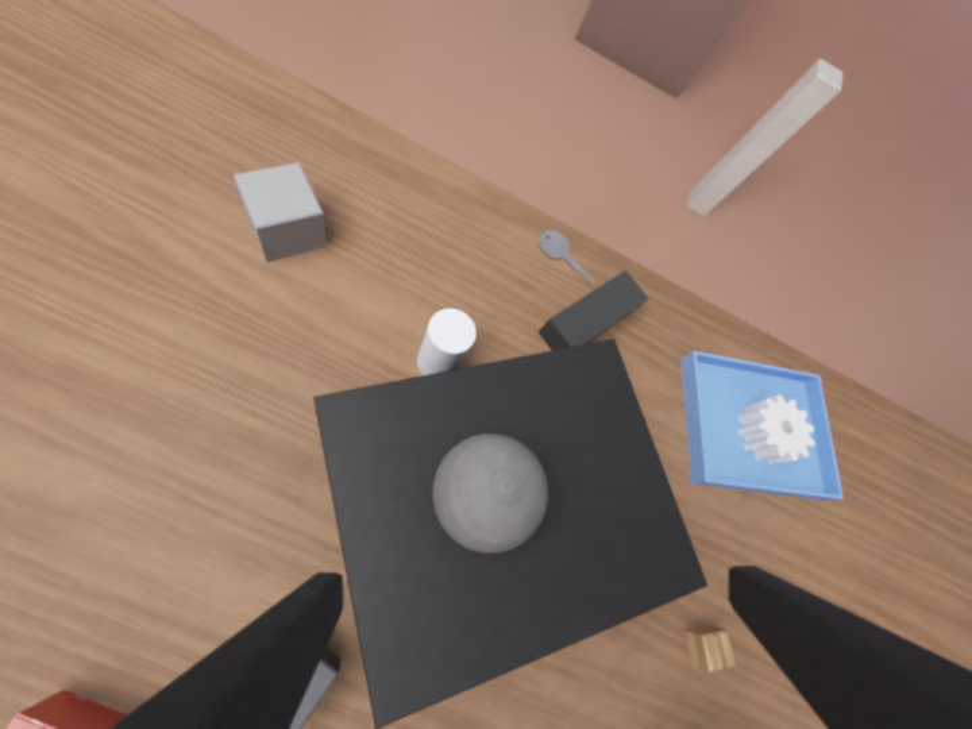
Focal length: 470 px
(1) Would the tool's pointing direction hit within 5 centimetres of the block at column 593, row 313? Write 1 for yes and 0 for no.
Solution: 0
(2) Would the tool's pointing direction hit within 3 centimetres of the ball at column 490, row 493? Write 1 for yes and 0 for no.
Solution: 1
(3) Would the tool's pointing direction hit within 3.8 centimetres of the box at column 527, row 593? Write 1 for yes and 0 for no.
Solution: 0
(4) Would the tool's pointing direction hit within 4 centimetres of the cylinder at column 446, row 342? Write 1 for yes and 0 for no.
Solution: 0
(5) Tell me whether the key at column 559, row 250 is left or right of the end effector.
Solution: right
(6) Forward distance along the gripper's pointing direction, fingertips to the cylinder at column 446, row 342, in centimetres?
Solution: about 17.9 centimetres
